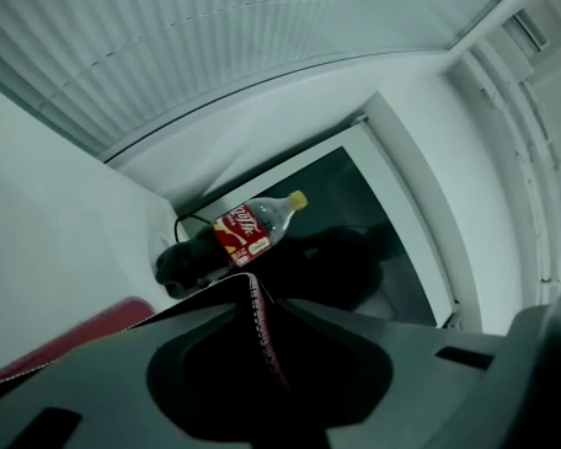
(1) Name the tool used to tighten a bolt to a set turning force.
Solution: A torque wrench
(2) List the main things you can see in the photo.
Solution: A labelled bottle, a dark panel with a pale frame, pleated blinds, a gripper
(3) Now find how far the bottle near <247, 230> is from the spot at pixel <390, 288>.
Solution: 39.2 cm
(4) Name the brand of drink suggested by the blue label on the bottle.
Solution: The label is red, not blue; the brand isn't clear
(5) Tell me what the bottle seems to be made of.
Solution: Clear plastic
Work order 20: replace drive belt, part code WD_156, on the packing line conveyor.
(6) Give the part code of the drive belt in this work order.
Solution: WD_156
